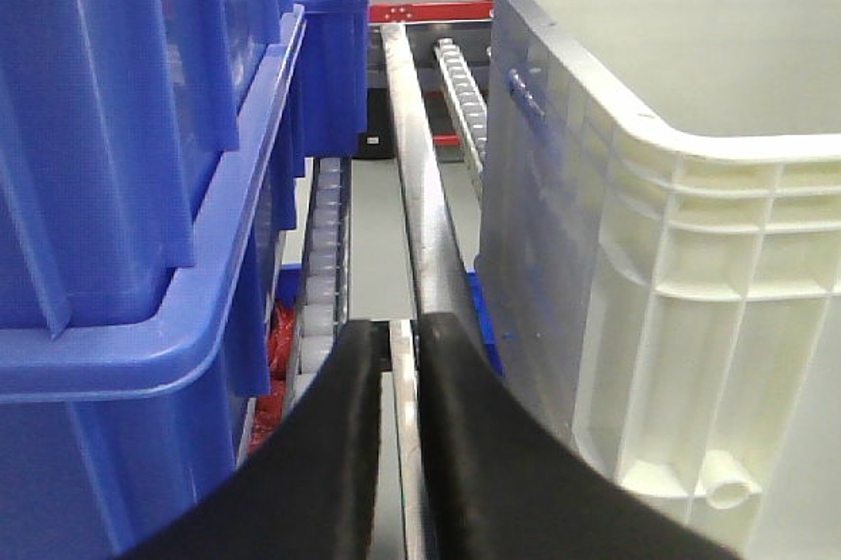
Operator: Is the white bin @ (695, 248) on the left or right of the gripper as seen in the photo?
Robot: right
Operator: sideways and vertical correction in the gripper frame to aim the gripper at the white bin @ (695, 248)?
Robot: right 0.092 m, then down 0.024 m
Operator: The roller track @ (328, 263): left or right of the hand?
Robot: left
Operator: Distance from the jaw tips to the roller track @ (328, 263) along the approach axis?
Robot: about 0.380 m
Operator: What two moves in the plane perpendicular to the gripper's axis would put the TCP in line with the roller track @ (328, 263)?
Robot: left 0.044 m, then down 0.185 m
